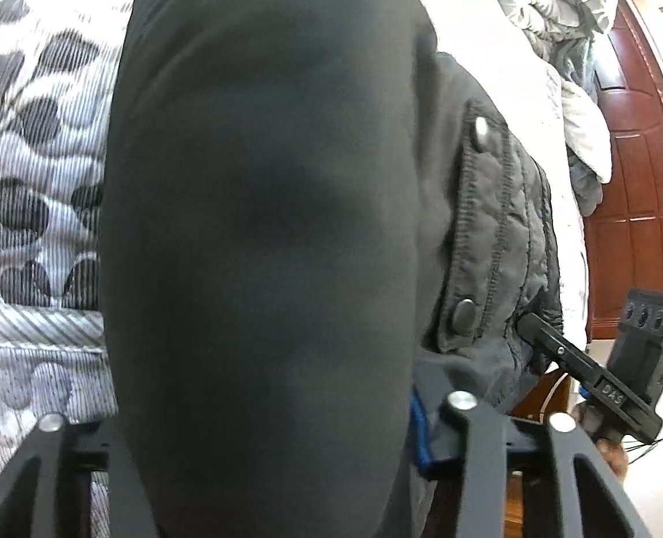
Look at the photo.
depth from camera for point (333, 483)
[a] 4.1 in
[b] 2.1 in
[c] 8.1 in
[b]
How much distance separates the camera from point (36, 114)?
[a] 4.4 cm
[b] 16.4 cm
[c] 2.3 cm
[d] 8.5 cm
[d]
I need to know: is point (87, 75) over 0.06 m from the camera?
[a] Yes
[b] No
[a]
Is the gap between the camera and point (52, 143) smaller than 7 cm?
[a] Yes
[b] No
[b]
